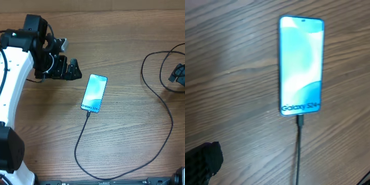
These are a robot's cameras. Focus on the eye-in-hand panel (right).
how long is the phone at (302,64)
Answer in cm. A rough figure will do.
I'd say 16 cm.
